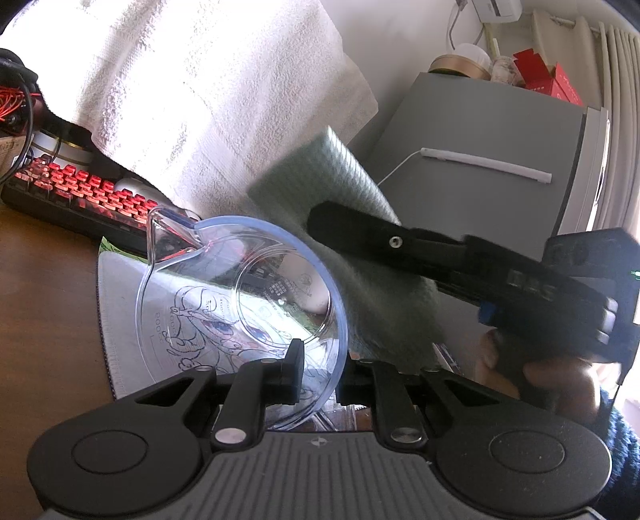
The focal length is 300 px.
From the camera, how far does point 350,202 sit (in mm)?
127

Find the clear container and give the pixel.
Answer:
[240, 296]

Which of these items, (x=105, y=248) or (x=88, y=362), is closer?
(x=88, y=362)

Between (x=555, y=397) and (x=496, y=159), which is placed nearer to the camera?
(x=555, y=397)

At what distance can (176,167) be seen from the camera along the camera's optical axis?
1.102ft

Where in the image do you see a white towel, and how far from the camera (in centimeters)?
(192, 92), 29.6 centimeters

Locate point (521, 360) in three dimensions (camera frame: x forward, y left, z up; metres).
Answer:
(0.121, -0.101, -0.042)

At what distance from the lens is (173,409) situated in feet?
0.211

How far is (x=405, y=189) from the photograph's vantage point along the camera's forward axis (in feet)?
1.989

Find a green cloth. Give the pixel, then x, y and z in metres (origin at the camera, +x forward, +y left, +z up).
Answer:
[340,181], at (0.124, -0.008, 0.042)

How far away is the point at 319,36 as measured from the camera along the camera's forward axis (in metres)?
0.373

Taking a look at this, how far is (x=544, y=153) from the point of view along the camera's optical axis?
427 mm

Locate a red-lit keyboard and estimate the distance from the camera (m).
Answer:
(80,196), 0.197 m

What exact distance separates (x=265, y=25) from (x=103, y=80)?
239mm

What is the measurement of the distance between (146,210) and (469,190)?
55.1cm

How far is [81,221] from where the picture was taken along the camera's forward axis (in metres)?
0.185

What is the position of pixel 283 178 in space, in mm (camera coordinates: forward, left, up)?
(123, 17, 43)

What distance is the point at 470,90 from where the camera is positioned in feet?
1.818

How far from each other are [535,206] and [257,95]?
1.691ft

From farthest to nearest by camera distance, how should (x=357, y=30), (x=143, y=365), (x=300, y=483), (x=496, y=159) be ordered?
(x=357, y=30) → (x=496, y=159) → (x=143, y=365) → (x=300, y=483)

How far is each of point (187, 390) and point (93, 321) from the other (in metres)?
0.094
